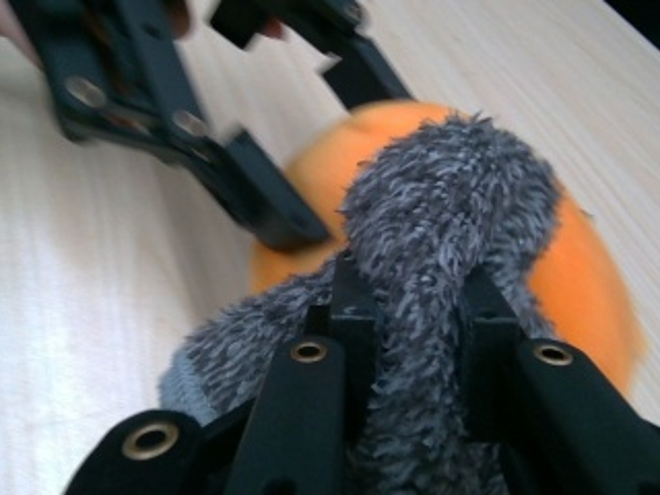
Compare the grey fuzzy cloth seen at (448, 207) with the surface at (108, 126): which one is closer to the camera? Answer: grey fuzzy cloth seen at (448, 207)
Would you say the surface at (514, 450) lies more than 4 centimeters from where the camera is? True or false? Answer: True
I'd like to know the distance between the grey fuzzy cloth seen at (448, 207) and the surface at (516, 25). (in centimeters) Just the number. Answer: 41.2
Which is more close to camera, the surface at (364, 465) or the surface at (516, 25)? Answer: surface at (364, 465)
distance from camera to the surface at (351, 254) (centimeters)? Just the number. Answer: 9.3
The surface at (636, 199) — depth (centimeters)? Just the number. Answer: 30.5
